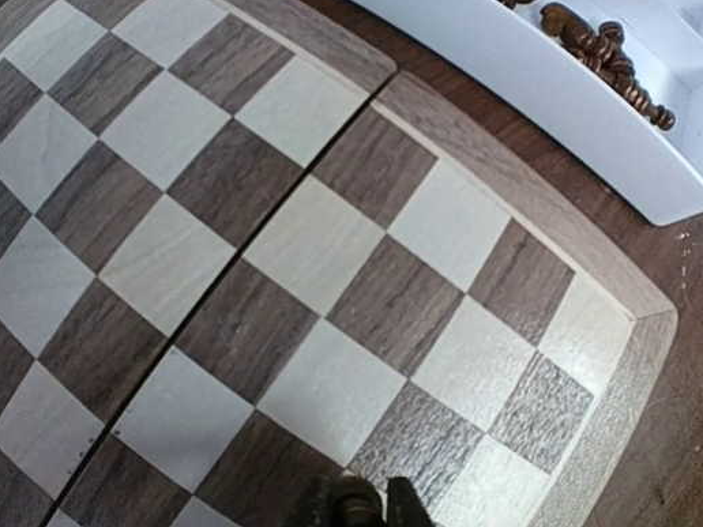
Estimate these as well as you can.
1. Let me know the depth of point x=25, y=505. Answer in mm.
98 mm
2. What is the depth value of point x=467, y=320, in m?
0.132 m
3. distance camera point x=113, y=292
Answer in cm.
11.5 cm
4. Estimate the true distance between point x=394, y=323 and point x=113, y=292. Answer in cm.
7.9 cm
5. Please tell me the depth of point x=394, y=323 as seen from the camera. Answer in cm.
12.7 cm
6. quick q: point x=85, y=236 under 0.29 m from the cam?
Yep
